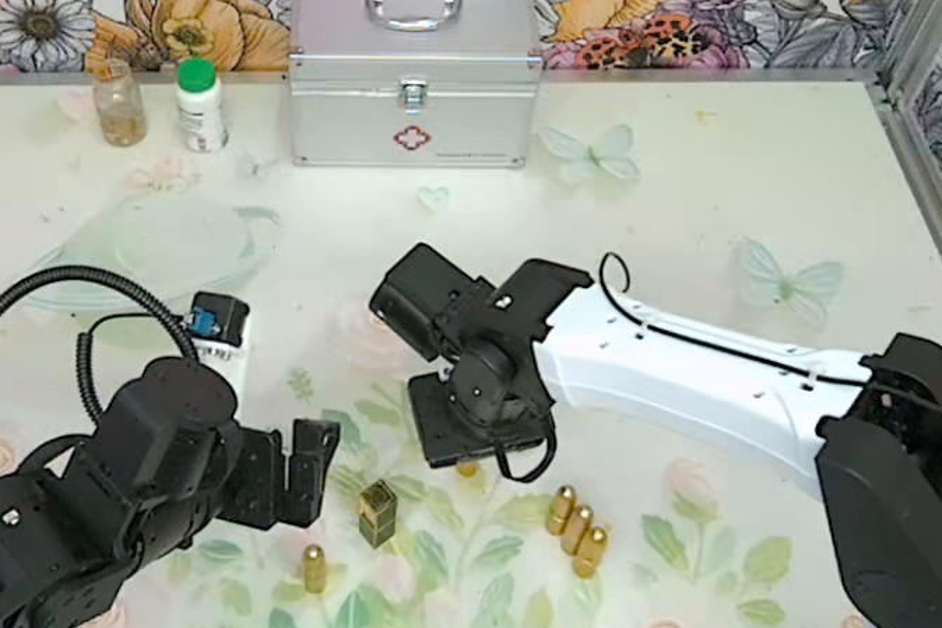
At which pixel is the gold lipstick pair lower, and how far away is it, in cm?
(584, 546), 84.7 cm
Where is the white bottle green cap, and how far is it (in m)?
(199, 97), 1.119 m
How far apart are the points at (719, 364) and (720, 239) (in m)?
0.57
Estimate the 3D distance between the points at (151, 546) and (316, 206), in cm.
56.3
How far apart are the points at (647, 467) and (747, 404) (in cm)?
43.7
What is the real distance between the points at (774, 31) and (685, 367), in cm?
79.7
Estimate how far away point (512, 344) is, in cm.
63.5
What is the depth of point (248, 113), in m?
1.22
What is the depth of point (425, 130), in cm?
111.1
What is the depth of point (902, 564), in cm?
48.3
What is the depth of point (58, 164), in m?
1.17
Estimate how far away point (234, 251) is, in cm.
108.6
